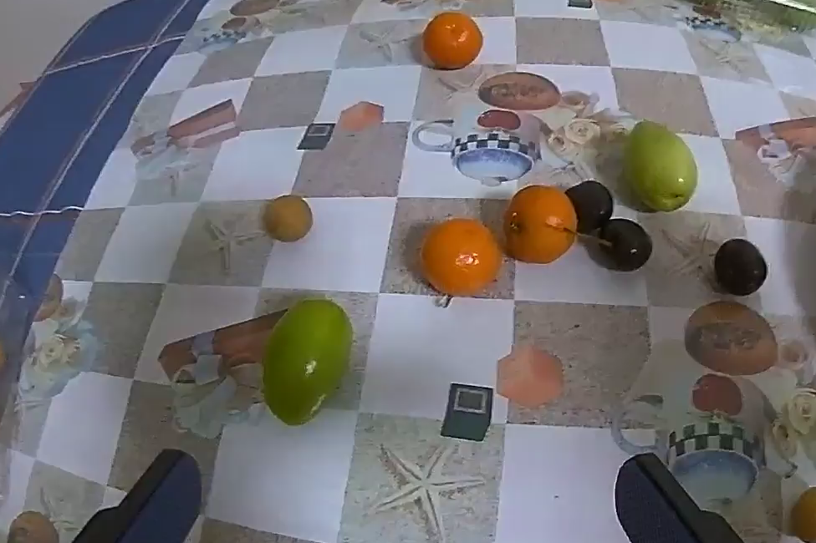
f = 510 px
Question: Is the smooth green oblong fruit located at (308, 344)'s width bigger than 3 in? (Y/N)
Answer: N

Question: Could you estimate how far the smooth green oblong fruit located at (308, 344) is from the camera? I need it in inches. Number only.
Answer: 8.4

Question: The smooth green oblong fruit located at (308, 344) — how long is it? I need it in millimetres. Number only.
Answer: 55

